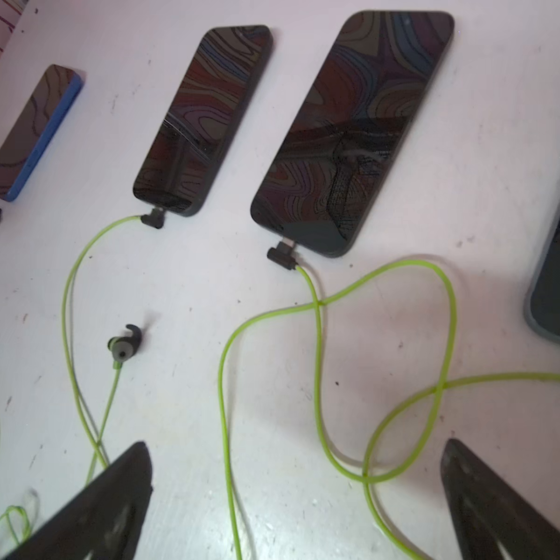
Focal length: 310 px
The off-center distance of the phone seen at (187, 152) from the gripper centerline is 3.4 in left.
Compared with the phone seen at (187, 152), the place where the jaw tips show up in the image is lower.
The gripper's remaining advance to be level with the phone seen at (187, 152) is 7.5 in.
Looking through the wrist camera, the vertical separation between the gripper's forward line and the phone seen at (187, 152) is 2.4 in up.
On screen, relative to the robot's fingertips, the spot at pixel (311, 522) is lower.
